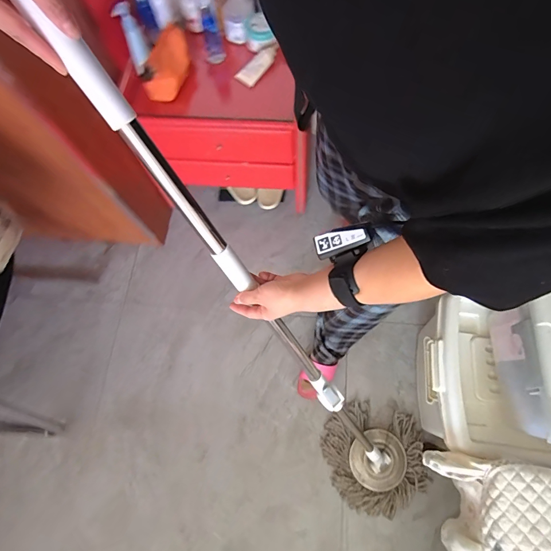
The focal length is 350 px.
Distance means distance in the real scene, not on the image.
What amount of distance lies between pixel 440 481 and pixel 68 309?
134.3 centimetres

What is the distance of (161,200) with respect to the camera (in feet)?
4.167

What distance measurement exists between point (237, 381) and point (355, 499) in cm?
47.8

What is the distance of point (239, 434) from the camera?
1.071 metres

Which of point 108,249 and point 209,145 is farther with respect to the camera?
point 108,249

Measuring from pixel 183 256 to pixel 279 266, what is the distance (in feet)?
1.190

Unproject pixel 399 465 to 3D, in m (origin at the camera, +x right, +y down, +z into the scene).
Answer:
(0.357, 0.544, 0.991)

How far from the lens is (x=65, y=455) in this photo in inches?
43.10

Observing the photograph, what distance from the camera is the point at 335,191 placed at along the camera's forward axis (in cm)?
71.8

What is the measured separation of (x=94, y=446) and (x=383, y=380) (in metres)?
0.931

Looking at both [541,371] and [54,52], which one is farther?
[541,371]

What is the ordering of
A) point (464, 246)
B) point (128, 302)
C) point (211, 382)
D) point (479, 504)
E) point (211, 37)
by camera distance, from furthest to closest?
point (128, 302), point (211, 382), point (211, 37), point (479, 504), point (464, 246)

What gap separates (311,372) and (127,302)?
0.866 metres

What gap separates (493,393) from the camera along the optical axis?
0.778m

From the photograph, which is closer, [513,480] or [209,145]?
[513,480]

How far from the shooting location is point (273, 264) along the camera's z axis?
1.290 m

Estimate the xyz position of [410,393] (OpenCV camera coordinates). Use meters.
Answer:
(0.421, 0.368, 1.079)

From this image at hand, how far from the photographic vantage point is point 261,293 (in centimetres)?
48.1

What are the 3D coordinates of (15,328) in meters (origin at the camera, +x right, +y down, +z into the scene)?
(-0.920, 0.187, 1.245)

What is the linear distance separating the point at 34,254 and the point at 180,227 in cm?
57.4

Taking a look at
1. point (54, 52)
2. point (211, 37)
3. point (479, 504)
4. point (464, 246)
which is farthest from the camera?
point (211, 37)

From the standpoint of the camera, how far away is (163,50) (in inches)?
35.19

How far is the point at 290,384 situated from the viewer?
43.97 inches
